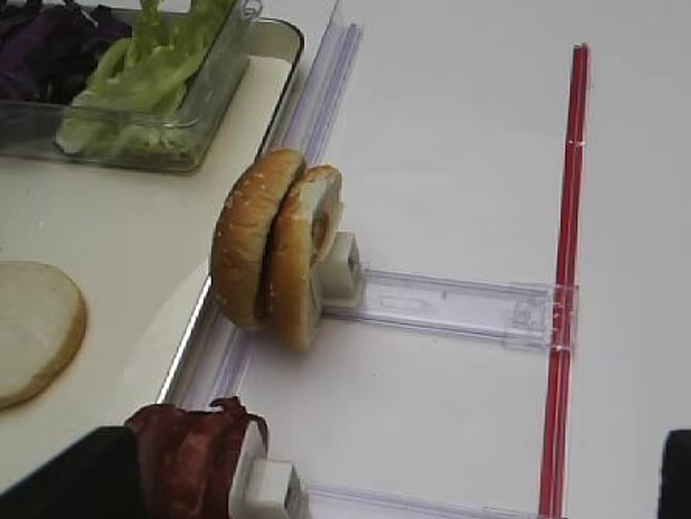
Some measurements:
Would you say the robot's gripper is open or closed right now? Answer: Open.
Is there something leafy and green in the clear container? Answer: Yes, there is.
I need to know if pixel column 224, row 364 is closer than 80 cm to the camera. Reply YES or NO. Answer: YES.
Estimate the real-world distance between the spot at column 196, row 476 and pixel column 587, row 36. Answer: About 40.6 cm.
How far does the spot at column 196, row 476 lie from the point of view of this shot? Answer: About 29.3 cm.
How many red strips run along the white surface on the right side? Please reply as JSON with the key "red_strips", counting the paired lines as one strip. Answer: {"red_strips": 1}
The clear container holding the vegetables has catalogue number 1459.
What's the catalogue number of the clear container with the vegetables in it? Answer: The clear container's catalogue number is 1459.
